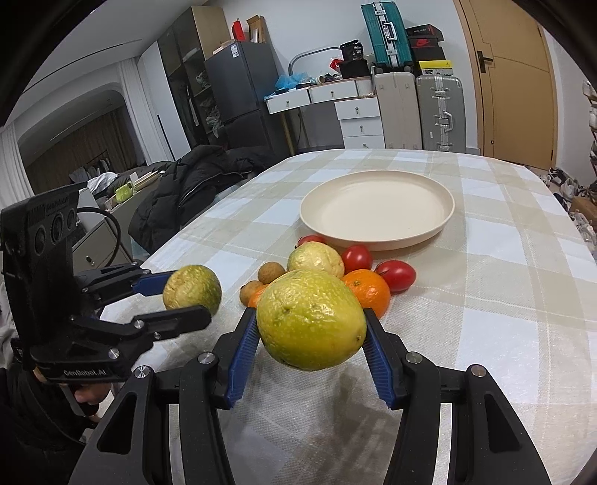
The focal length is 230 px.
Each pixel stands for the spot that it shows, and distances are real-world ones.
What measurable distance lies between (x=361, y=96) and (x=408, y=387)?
79.95 inches

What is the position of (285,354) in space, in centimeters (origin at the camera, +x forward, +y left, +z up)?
(9.3, 1.0, -4.1)

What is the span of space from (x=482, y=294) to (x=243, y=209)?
421 millimetres

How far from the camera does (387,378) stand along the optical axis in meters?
0.07

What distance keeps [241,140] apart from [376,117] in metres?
1.46

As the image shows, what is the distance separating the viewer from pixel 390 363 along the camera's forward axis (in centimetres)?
7.3

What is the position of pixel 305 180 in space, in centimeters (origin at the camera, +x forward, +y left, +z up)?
(48.2, 0.9, 17.0)

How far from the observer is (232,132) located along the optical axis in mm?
2186

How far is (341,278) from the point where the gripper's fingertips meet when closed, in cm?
6.1

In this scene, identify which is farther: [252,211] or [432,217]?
[252,211]

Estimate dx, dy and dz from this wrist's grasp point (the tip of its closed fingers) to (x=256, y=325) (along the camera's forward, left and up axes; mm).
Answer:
(-21, 27, 3)

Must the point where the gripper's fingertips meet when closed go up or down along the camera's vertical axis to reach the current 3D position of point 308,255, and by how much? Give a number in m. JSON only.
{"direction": "up", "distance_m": 0.039}

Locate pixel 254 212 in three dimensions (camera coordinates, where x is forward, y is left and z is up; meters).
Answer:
(0.409, 0.101, 0.085)

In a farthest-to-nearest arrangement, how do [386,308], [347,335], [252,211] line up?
1. [252,211]
2. [386,308]
3. [347,335]

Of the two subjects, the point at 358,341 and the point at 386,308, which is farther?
the point at 386,308

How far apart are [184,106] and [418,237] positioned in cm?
334.6

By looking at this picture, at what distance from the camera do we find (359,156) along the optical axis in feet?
1.79

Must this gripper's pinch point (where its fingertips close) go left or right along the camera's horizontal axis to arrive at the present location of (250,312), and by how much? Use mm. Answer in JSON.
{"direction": "left", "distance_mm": 30}

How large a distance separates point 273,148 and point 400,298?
2330 millimetres

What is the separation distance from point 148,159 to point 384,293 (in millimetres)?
3970

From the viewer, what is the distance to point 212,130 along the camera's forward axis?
2361 millimetres

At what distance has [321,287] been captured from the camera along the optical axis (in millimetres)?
102

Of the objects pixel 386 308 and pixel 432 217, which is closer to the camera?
pixel 386 308

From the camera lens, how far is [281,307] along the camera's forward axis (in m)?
0.10

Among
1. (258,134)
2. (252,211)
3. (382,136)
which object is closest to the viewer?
(252,211)

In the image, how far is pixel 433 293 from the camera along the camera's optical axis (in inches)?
7.20

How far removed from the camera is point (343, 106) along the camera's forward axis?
1.60 m
